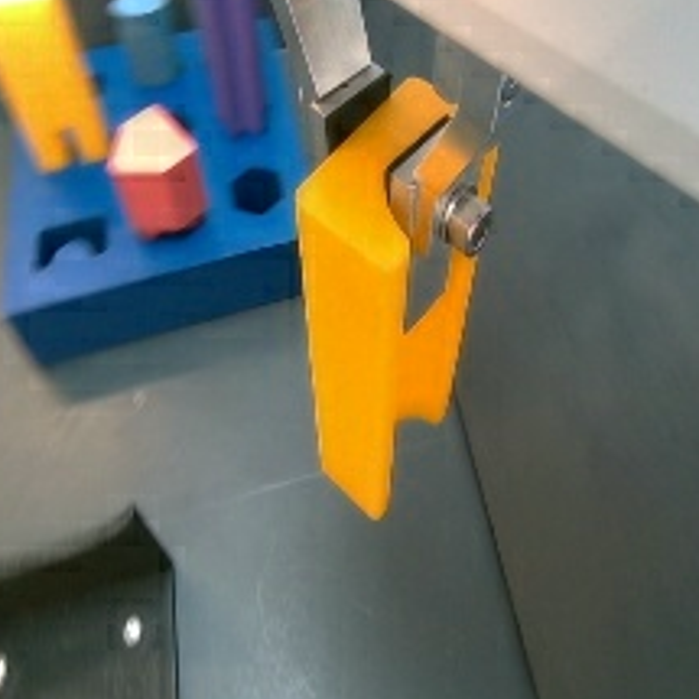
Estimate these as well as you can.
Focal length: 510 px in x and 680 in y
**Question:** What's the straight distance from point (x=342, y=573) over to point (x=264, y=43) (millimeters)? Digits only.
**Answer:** 373

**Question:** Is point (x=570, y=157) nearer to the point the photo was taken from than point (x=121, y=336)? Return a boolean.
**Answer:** True

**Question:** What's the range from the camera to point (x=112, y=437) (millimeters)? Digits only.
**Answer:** 365

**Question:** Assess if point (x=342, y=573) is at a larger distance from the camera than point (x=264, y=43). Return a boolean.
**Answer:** False

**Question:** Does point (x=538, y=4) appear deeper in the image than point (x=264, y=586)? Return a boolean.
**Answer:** False

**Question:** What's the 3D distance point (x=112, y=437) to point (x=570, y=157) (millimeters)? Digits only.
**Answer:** 351

